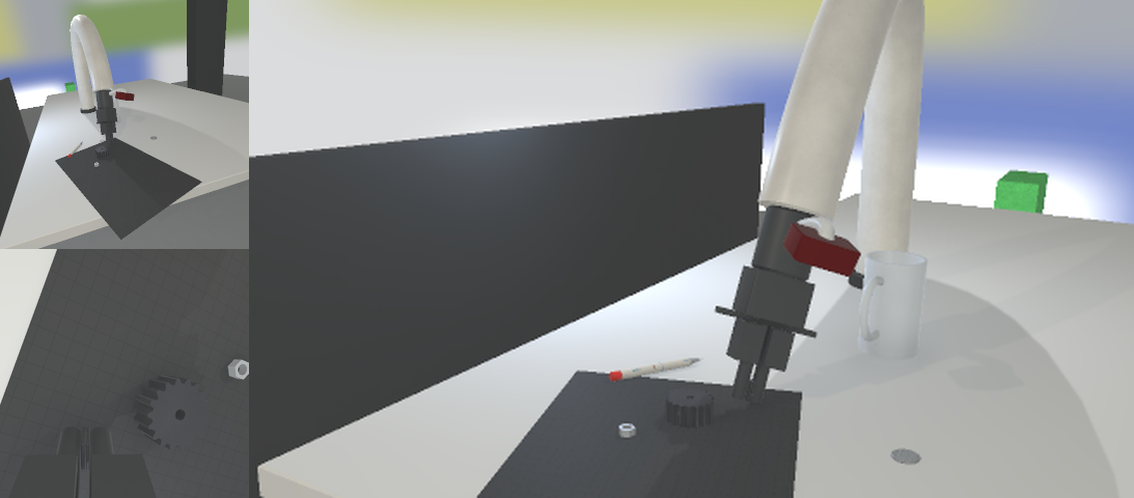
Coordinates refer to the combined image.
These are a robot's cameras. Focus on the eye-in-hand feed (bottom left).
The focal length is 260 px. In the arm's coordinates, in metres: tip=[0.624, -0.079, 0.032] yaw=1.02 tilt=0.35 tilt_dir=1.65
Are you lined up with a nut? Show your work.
Nut: pixel (242, 368)
Where the gripper would land: (81, 433)
Gap right in the image ≈ 0.122 m
Gap up in the image ≈ 0.038 m
Image right, in the arm's axes = (cos(yaw), sin(yaw)) = (cos(1.02), sin(1.02)) = (0.523, 0.852)
Image up, in the arm's axes = (-sin(yaw), cos(yaw)) = (-0.852, 0.523)
Move = gap right · image right + gap up · image up = 0.122 · (0.523, 0.852) + 0.038 · (-0.852, 0.523) = (0.031, 0.124) m
Goal = tip + move = (0.624, -0.079) + (0.031, 0.124) = (0.655, 0.045) m
Distance to move = √(0.031² + 0.124²) = 0.128 m
Lined up (within 0.02 m)? 0.128 ≥ 0.02, so no
